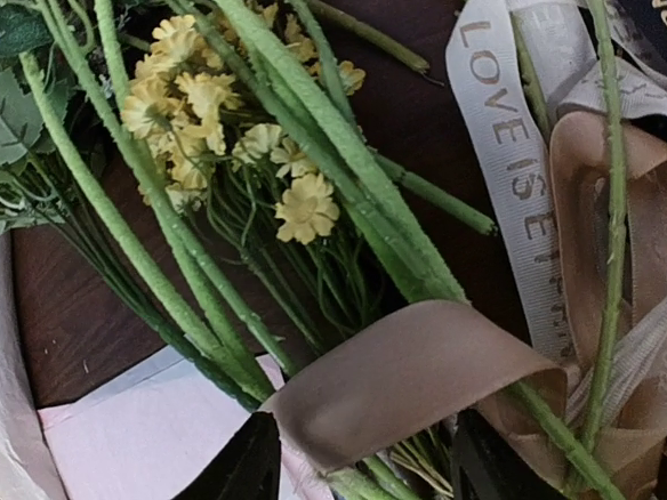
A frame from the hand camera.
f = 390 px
**If the dark strap at pixel column 660, row 9 were shoved to the right across the picture, would it head toward the middle or the edge?
Options: the edge | the middle**
the edge

**To give the printed ribbon at pixel column 500, row 125 more sideways clearance from the dark strap at pixel column 660, row 9, which way should the printed ribbon at pixel column 500, row 125 be slid in the image, left or right?
Options: left | right**
left

